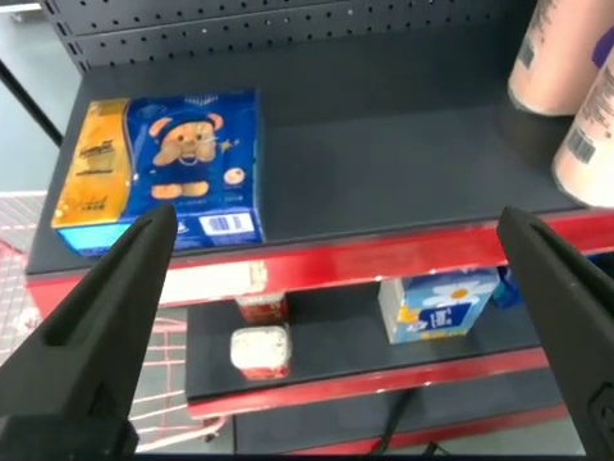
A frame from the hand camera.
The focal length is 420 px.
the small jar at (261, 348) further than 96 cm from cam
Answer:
nope
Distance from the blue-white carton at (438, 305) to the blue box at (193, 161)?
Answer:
about 42.0 cm
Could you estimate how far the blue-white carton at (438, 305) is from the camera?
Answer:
about 61.0 cm
